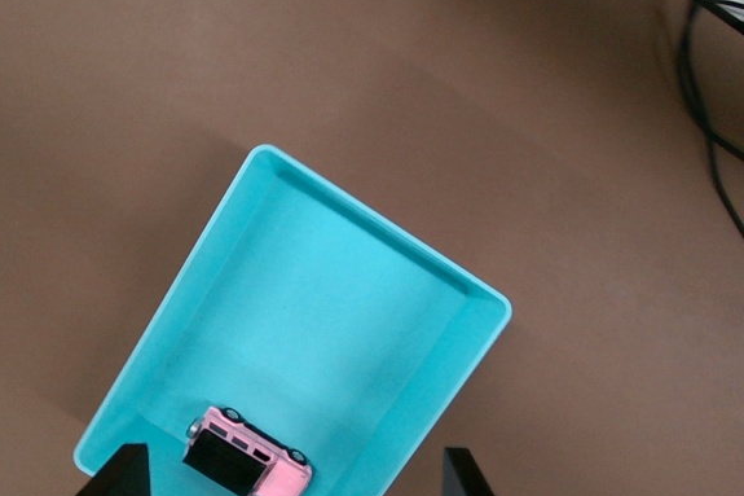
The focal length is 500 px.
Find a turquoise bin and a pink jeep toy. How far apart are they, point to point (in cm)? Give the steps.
Turquoise bin: pixel (308, 317), depth ≈ 48.8 cm
Pink jeep toy: pixel (247, 461), depth ≈ 46.8 cm
Gap across the image ≈ 14.4 cm
Depth gap = 48.8 − 46.8 = 2.0 cm
Straight-line distance = √(gap across the image² + depth gap²) = √(14.4² + 2.0²) = 14.5 cm
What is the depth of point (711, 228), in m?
0.469
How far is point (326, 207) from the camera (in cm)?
47.0
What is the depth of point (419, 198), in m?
0.473
